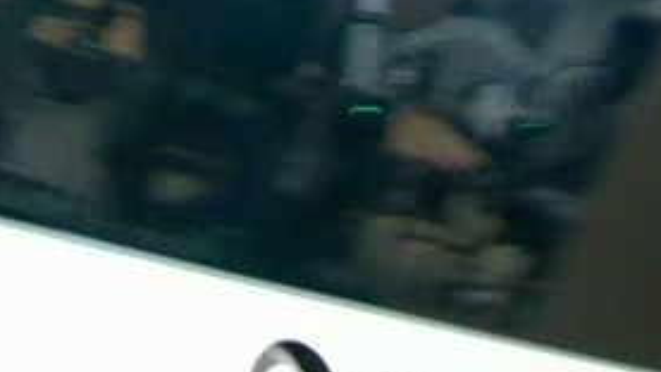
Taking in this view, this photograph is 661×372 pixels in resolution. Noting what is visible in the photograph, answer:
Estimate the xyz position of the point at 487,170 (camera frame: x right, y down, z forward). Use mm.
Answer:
(236, -24, 1159)

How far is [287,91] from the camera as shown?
1129 mm

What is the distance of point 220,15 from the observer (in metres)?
1.095

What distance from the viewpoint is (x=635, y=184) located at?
1056 mm

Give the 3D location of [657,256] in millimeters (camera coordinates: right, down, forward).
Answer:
(446, 95, 1052)

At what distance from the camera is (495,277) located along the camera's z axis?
1196mm

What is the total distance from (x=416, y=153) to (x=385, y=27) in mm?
193

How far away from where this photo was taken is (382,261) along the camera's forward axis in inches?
46.92

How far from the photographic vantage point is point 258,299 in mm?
449

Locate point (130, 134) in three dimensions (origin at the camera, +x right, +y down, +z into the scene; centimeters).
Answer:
(-29.0, -7.5, 112.8)

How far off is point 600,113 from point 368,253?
402 mm

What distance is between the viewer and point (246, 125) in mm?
1138

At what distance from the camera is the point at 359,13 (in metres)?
1.104

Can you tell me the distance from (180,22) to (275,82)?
15.9 cm

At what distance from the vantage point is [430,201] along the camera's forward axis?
3.845 ft
